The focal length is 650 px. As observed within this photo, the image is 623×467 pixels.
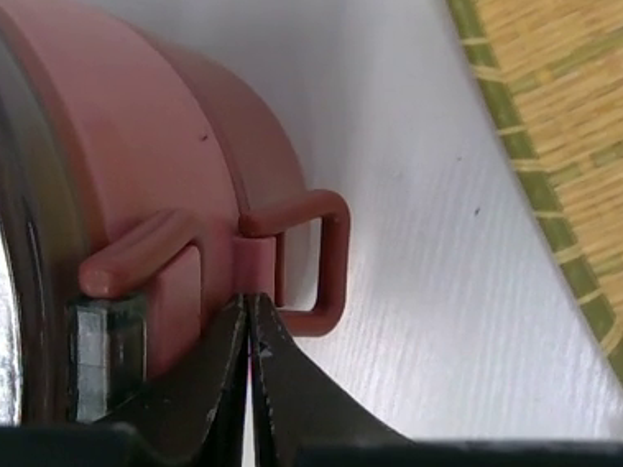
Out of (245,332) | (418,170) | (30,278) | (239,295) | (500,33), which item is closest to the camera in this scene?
(30,278)

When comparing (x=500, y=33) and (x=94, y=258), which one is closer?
(x=94, y=258)

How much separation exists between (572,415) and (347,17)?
169mm

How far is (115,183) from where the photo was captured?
10.9cm

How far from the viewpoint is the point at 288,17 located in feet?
0.820

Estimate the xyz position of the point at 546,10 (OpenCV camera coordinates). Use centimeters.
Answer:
(7.9, -7.5, 22.1)

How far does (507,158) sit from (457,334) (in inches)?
2.66

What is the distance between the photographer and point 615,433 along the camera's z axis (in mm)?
239

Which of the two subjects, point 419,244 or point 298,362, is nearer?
point 298,362

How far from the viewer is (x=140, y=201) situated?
11.6cm

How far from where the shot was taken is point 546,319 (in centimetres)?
24.0

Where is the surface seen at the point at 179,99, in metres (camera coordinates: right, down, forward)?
(-0.031, -0.032, 0.151)

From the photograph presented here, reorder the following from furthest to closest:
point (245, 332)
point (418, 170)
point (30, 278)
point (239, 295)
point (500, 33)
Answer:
1. point (418, 170)
2. point (500, 33)
3. point (239, 295)
4. point (245, 332)
5. point (30, 278)

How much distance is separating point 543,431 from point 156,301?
0.187m

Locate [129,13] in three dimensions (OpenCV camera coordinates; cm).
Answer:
(-7.8, -9.3, 26.5)

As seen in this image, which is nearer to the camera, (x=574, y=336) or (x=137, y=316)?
(x=137, y=316)

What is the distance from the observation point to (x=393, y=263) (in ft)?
0.823

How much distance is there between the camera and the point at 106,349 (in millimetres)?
94

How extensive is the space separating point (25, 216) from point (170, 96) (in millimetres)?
64

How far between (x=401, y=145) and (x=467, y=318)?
0.069 meters

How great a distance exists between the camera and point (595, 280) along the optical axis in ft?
0.748

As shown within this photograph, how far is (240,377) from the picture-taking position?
0.098m

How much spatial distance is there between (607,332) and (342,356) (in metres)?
0.095
